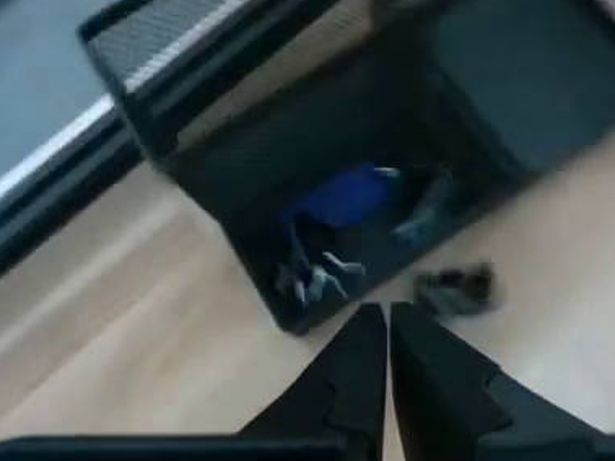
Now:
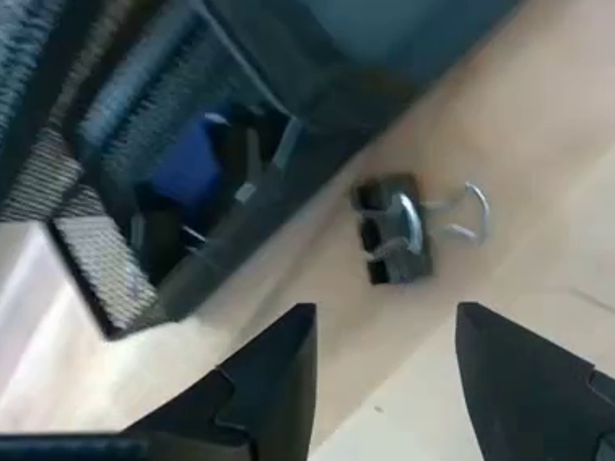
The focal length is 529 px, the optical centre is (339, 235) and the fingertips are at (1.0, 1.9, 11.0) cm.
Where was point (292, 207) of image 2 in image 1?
[422, 252]
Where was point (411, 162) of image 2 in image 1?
[492, 253]
